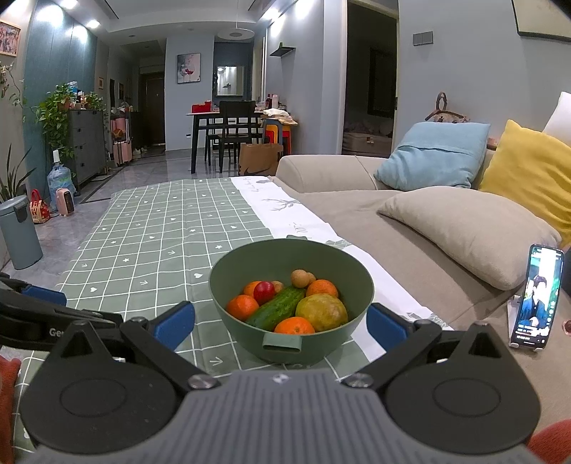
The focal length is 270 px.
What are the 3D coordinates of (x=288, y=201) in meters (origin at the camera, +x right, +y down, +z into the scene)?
(0.020, -0.120, 0.820)

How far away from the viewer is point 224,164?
3.54 metres

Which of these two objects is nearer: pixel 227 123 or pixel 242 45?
pixel 227 123

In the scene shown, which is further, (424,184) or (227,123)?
(227,123)

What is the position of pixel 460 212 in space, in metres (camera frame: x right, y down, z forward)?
(0.409, -0.065, 0.514)

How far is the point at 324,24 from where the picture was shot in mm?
1951

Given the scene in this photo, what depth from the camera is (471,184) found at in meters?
0.80

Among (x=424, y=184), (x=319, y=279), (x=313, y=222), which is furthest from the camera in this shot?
(x=424, y=184)

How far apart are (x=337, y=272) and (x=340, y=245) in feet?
0.66

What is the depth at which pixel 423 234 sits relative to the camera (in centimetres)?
57.8

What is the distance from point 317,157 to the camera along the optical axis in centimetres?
112.8

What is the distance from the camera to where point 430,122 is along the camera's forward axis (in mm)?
1024

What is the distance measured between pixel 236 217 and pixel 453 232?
1.737ft

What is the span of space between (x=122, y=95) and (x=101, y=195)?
3533 mm

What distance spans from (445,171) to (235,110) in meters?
2.59

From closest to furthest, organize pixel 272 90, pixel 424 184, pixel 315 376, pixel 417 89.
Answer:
pixel 315 376 → pixel 424 184 → pixel 417 89 → pixel 272 90

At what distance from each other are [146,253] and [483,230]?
702mm

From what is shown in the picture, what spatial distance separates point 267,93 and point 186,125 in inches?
65.51

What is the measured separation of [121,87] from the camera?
413.5cm

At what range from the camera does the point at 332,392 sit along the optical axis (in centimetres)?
5.2

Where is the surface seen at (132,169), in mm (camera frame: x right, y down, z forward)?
(-2219, -1068, 3455)

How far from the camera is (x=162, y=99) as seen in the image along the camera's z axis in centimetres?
469.9

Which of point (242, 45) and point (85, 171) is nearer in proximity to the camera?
point (85, 171)
